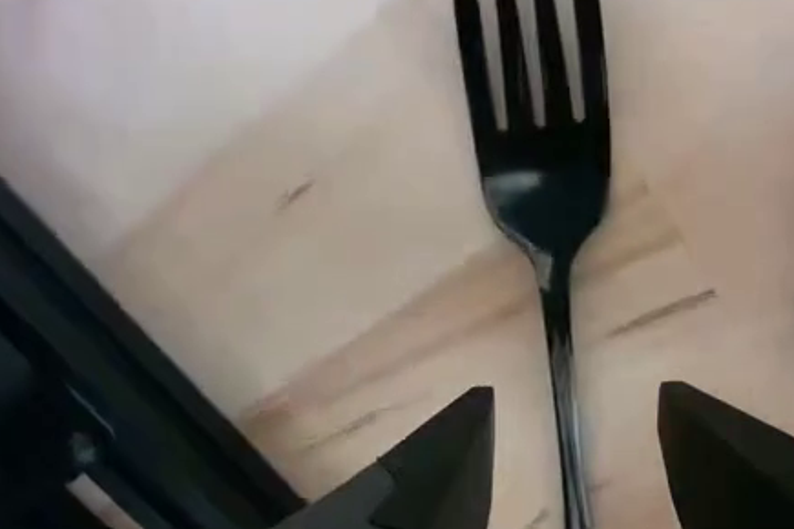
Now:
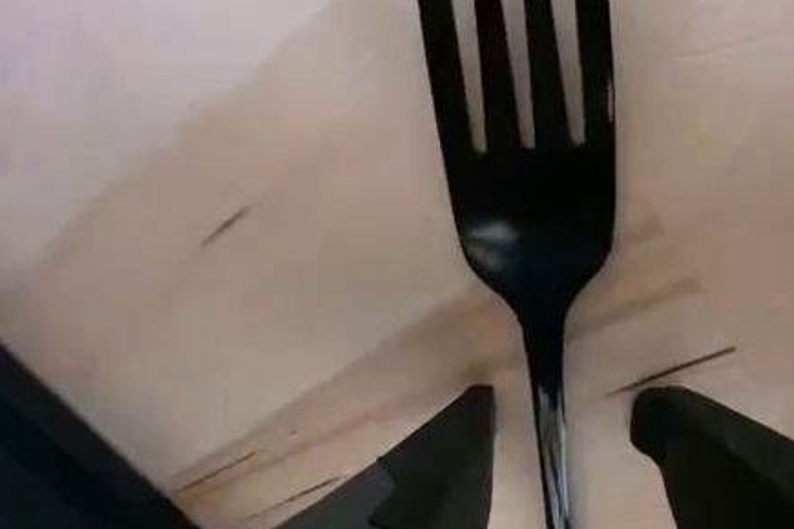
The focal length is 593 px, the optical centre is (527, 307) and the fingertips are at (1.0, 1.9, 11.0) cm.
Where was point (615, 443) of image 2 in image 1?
[620, 372]
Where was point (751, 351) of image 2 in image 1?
[728, 291]
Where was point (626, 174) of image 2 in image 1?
[619, 144]
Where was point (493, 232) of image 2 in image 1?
[515, 194]
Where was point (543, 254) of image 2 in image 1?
[549, 215]
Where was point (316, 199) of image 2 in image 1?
[367, 173]
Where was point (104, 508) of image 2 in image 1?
[191, 431]
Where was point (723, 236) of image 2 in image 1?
[699, 195]
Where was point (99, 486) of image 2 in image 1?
[184, 413]
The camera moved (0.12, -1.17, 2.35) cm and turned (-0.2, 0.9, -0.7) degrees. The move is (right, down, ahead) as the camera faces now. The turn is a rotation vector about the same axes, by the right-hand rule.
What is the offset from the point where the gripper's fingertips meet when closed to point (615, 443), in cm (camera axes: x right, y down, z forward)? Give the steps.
Same point in image 1: (620, 372)
Lens distortion: small
Without the rotation = (620, 372) rotated by (0.2, -0.9, 0.7) degrees = (610, 371)
Shift in y = 371 − 443 = -72 px
Pixels from centre = 371 − 307 = 64 px
Depth = (focal length × move down − pixels from centre × move ahead) / shift = (593 × (-1.17) − 64 × 2.35) / (-72) = (-693.81 − 150.4) / (-72) = -844.21 / (-72) = 11.7 cm
Right of the camera = (x − centre x) × depth / focal length = (615 − 527) × 11.7 / 593 = 1.7 cm
Down from the camera = (y − centre y) × depth / focal length = (443 − 307) × 11.7 / 593 = 2.7 cm
From the fingertips = (right, down, depth) − fingertips = (1.7, 2.7, 11.7) − (1.0, 1.9, 11.0) = (0.7, 0.8, 0.7) cm
If I closed now, would that point be between the fingertips? yes
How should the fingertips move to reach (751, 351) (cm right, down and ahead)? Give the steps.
Same point in image 1: (728, 291)
Lens distortion: small
Without the rotation = (728, 291) rotated by (0.2, -0.9, 0.7) degrees = (718, 291)
Shift in y = 291 − 351 = -60 px
Pixels from centre = 291 − 307 = -16 px
Depth = (focal length × move down − pixels from centre × move ahead) / shift = (593 × (-1.17) − (-16) × 2.35) / (-60) = (-693.81 − (-37.6)) / (-60) = -656.21 / (-60) = 10.9 cm
Right of the camera = (x − centre x) × depth / focal length = (751 − 527) × 10.9 / 593 = 4.1 cm
Down from the camera = (y − centre y) × depth / focal length = (351 − 307) × 10.9 / 593 = 0.8 cm
From the fingertips = (right, down, depth) − fingertips = (4.1, 0.8, 10.9) − (1.0, 1.9, 11.0) = (3.1, -1.1, -0.1) cm
If I closed now, would that point be between the fingertips? maybe
